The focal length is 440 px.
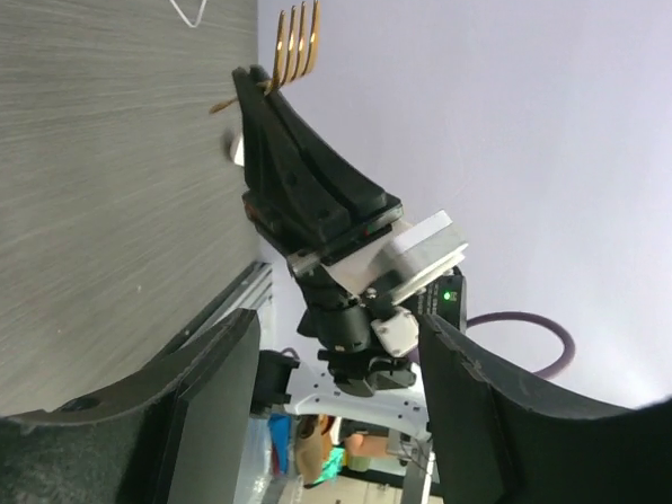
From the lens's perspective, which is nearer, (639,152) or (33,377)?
(33,377)

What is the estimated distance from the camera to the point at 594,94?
0.659 m

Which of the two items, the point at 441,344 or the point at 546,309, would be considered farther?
the point at 546,309

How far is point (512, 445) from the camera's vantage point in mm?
65

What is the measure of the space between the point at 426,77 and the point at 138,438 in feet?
2.423

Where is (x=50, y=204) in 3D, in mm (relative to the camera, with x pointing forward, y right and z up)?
(358, -230, 38)

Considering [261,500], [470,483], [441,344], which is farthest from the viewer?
[261,500]

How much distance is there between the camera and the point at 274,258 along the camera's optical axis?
92.0cm

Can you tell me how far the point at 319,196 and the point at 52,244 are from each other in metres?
0.247

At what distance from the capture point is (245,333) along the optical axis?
4.91 inches

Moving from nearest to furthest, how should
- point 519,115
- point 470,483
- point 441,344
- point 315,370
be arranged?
point 470,483 < point 441,344 < point 315,370 < point 519,115

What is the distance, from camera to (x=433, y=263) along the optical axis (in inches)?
8.61

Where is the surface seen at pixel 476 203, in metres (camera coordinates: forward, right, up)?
(0.758, 0.242, 0.084)

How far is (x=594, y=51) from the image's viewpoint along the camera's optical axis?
64.2 cm

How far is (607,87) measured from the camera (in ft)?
2.139

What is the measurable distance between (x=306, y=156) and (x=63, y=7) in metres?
0.244

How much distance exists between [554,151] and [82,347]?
2.292 feet

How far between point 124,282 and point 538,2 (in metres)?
0.677

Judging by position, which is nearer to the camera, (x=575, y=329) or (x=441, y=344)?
(x=441, y=344)

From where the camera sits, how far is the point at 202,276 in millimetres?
632

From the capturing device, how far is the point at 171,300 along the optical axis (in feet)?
1.842

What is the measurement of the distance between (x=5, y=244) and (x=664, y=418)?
393 mm

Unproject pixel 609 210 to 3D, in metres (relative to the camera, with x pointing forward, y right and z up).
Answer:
(0.707, 0.446, 0.068)
